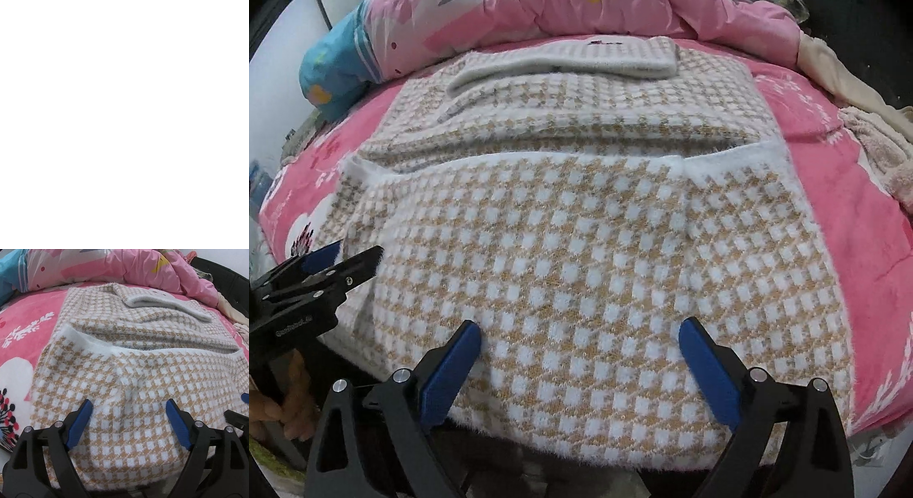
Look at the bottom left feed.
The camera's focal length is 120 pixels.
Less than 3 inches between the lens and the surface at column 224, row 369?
no
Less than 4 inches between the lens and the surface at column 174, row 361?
no
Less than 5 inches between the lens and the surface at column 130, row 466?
yes
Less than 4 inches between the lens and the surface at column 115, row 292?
no
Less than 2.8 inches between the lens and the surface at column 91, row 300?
no
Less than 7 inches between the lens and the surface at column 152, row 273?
no
